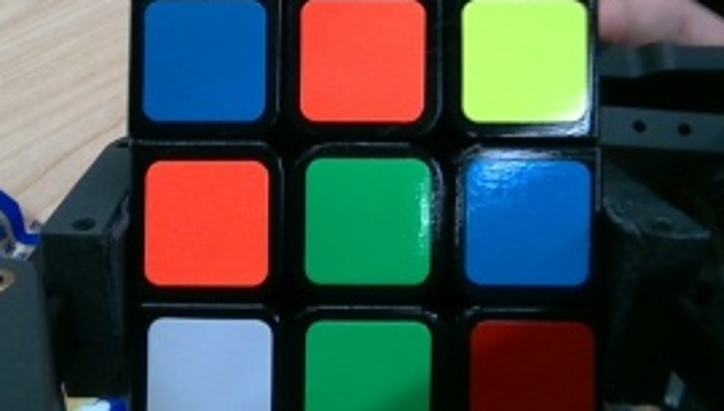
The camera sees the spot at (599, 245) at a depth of 7 cm.
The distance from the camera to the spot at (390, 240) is 7 cm.
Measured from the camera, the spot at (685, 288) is 7 cm away.
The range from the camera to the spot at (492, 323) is 7 cm.
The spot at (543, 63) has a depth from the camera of 7 cm.
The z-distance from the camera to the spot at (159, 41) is 7 cm.
